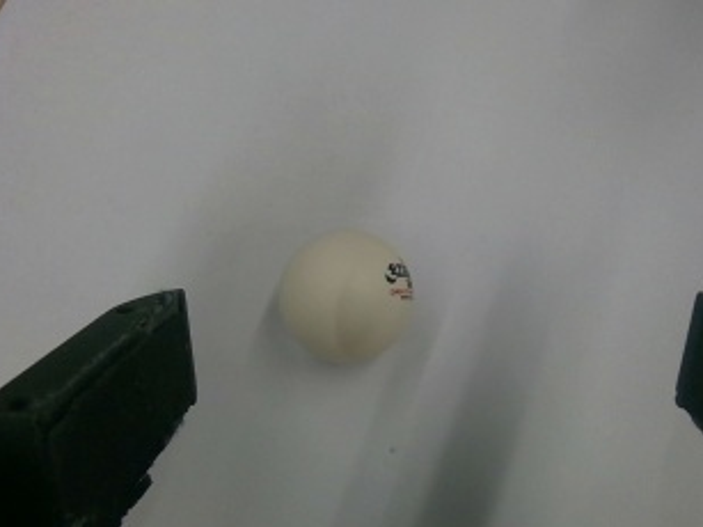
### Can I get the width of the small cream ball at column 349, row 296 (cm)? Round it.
Roughly 4 centimeters.

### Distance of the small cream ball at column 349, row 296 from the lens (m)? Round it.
Roughly 0.14 meters.

